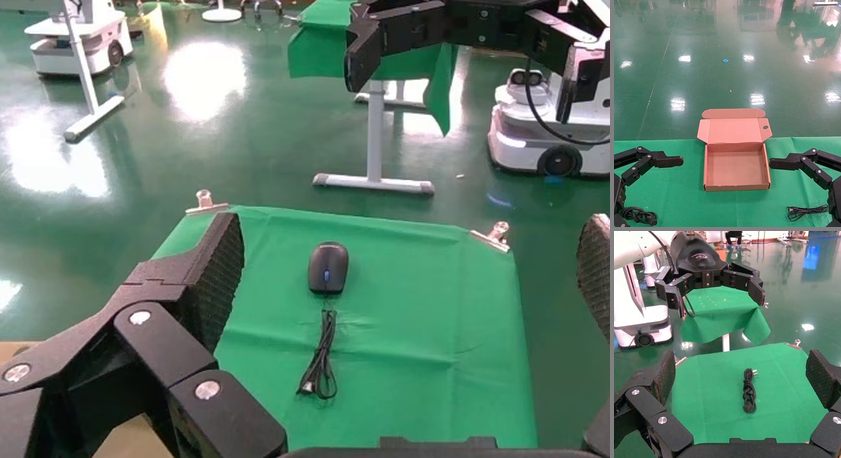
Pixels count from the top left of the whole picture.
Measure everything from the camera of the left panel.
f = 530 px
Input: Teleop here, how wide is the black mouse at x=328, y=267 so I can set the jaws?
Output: roughly 5.9 cm
